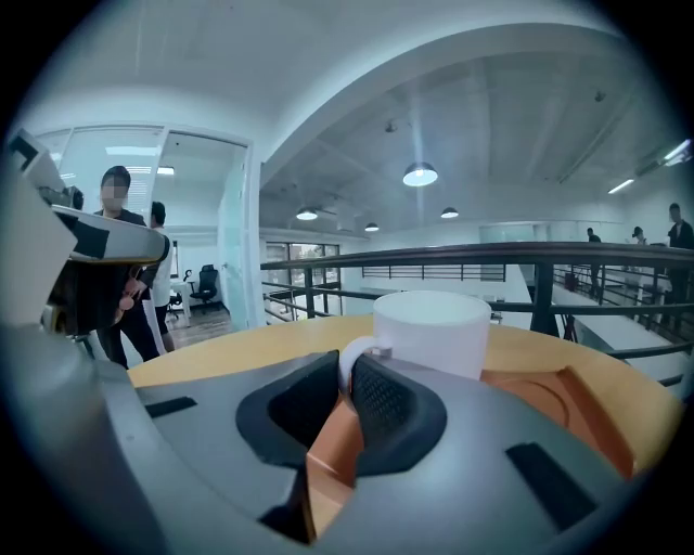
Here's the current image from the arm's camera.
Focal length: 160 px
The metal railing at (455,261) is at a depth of 0.57 meters.
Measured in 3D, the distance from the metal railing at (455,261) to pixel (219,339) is 0.83 meters.
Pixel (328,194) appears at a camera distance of 4.94 meters.
